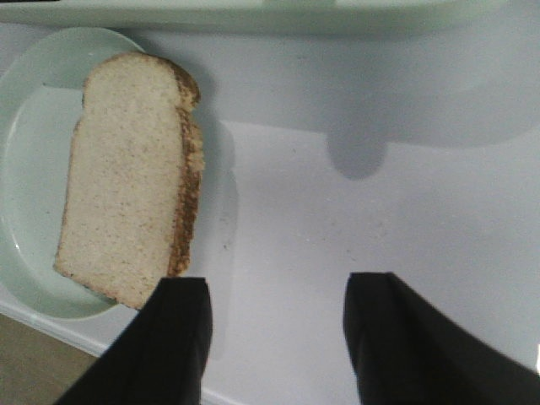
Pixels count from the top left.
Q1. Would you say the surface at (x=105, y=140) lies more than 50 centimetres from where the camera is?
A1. no

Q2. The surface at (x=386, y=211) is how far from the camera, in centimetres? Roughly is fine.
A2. 21

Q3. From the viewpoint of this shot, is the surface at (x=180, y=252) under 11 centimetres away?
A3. no

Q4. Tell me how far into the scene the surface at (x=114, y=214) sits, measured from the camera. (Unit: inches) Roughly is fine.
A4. 9

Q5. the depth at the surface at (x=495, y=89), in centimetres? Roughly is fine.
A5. 19

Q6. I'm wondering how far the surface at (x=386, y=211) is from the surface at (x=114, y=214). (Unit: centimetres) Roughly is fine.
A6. 15

